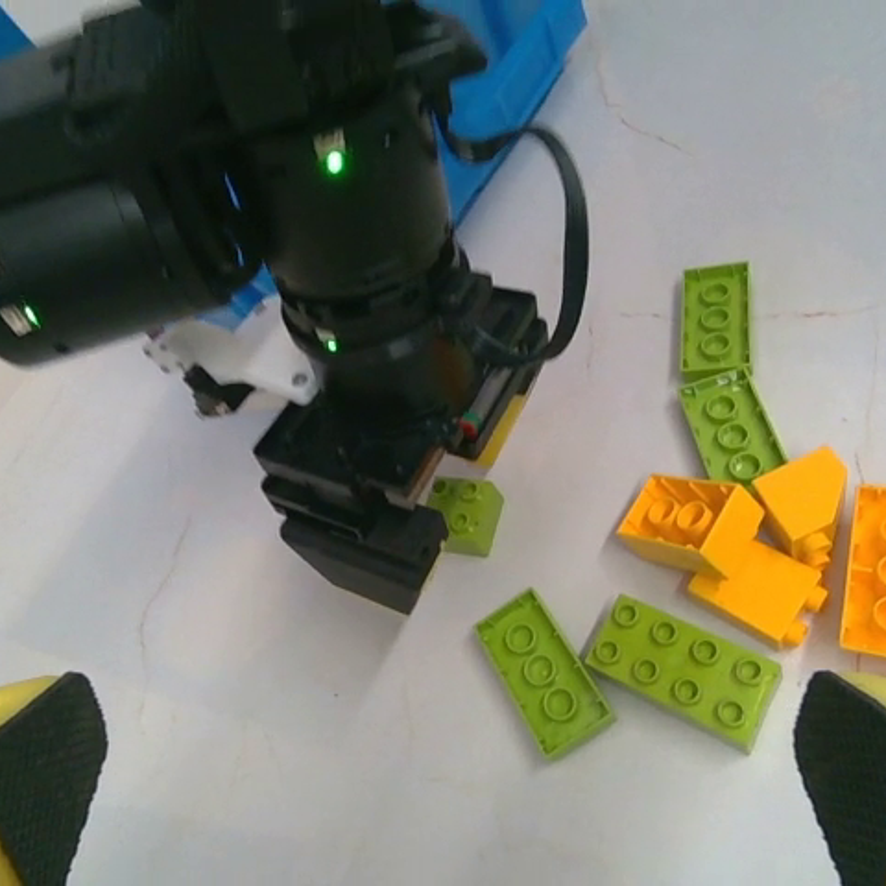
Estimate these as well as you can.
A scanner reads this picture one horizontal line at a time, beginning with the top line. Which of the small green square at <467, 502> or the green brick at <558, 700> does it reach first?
the small green square
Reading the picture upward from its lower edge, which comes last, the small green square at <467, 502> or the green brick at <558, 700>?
the small green square
